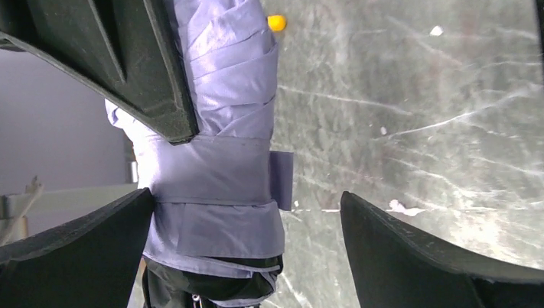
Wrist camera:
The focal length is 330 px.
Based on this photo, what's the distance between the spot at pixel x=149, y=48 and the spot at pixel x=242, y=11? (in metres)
0.041
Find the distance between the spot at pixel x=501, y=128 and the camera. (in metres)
0.292
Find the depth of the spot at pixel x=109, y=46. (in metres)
0.131
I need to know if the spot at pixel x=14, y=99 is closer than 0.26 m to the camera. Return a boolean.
false
